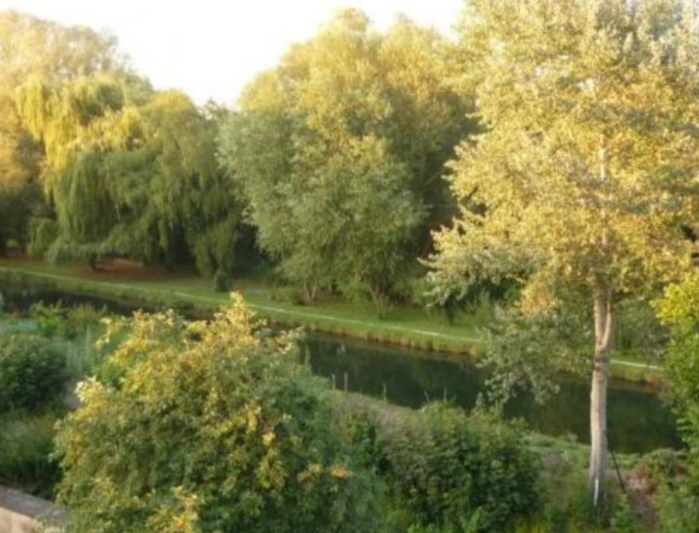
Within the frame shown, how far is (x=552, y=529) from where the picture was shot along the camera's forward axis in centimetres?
1150

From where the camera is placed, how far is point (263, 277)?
3486 centimetres

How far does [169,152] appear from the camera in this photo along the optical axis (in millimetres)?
33056

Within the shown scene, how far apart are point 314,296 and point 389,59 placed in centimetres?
840

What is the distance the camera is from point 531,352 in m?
12.7

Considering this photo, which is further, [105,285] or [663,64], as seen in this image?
[105,285]

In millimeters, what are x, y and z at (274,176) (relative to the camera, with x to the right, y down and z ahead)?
(-2306, -2779, 29443)

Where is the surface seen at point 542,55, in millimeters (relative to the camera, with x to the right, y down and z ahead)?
(2506, -2744, 12375)

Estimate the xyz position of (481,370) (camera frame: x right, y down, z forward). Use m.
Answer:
(3.31, 2.61, 24.02)

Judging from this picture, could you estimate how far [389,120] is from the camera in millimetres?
27980

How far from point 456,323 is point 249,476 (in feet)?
67.6

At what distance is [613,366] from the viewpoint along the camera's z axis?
2286 centimetres

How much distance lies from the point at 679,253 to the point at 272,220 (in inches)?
730

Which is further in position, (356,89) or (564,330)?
(356,89)

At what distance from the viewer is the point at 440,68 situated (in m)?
22.6

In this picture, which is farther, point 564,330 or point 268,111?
point 268,111

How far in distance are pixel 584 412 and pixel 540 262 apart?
8.37 meters

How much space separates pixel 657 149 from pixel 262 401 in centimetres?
670

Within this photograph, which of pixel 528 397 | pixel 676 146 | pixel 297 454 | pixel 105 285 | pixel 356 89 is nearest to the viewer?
pixel 297 454

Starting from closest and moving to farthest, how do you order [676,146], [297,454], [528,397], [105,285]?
[297,454] < [676,146] < [528,397] < [105,285]

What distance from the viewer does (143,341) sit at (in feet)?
27.9

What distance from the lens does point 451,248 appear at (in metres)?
13.2

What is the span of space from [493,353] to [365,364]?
12.2m
